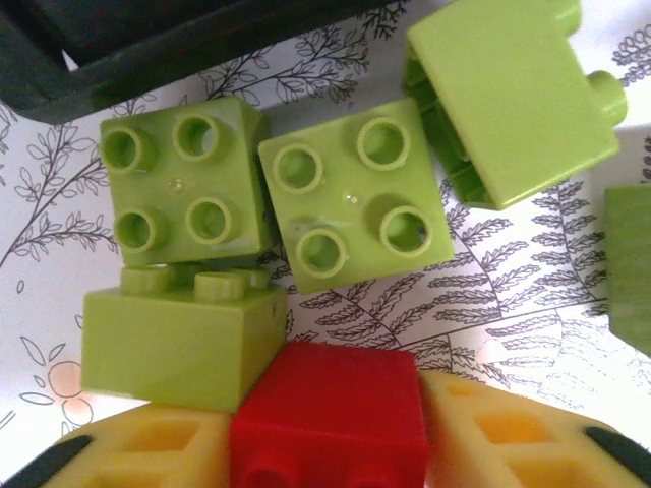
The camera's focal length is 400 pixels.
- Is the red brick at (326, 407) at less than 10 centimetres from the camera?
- yes
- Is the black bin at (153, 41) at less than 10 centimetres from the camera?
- yes
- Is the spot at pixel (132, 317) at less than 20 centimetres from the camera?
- yes
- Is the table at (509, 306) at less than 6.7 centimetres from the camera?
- no
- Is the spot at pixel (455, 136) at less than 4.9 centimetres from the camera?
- no
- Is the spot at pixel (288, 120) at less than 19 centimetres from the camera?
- yes
